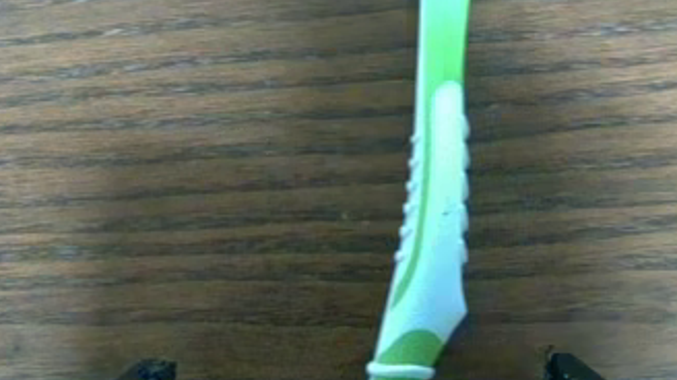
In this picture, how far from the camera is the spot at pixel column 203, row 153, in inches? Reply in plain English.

The spot at pixel column 203, row 153 is at a depth of 4.5 inches.

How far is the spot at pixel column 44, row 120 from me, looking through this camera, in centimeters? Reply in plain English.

Measured from the camera, the spot at pixel column 44, row 120 is 11.6 centimeters away.

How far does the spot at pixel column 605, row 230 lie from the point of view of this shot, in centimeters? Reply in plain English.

The z-distance from the camera to the spot at pixel column 605, row 230 is 10.9 centimeters.

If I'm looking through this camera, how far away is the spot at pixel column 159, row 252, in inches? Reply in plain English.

The distance between the lens and the spot at pixel column 159, row 252 is 4.4 inches.

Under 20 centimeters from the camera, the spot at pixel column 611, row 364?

Yes

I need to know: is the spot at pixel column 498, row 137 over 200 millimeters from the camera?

No

